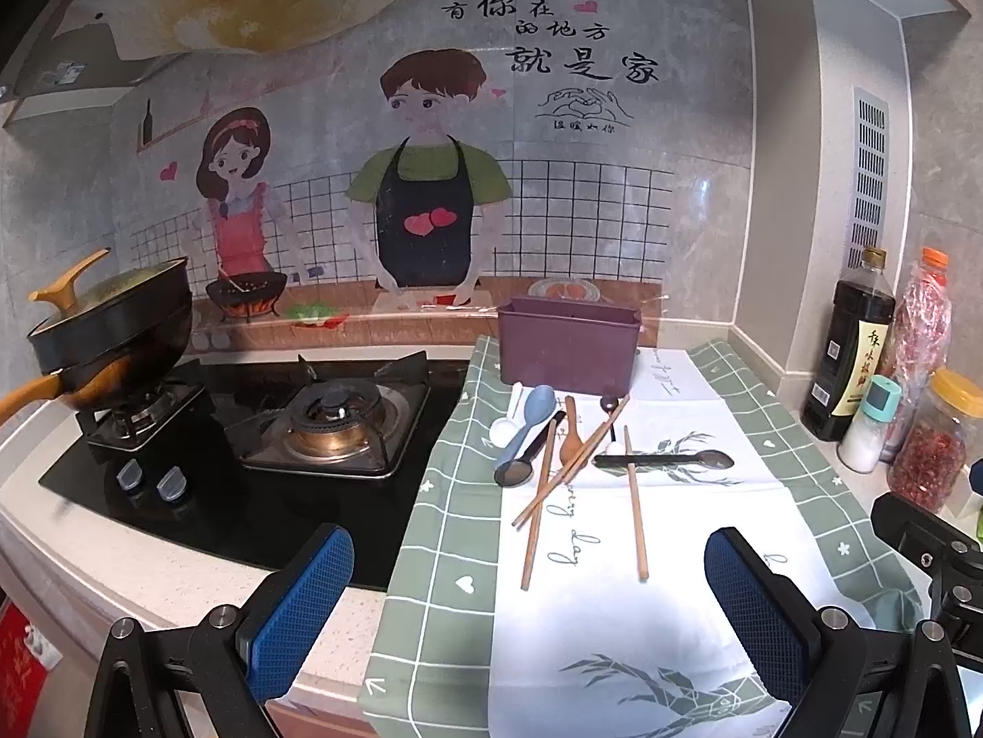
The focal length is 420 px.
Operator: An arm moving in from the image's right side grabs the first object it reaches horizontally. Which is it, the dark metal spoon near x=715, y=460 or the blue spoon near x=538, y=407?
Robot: The dark metal spoon
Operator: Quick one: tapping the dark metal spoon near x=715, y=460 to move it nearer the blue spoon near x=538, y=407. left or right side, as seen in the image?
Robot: Right
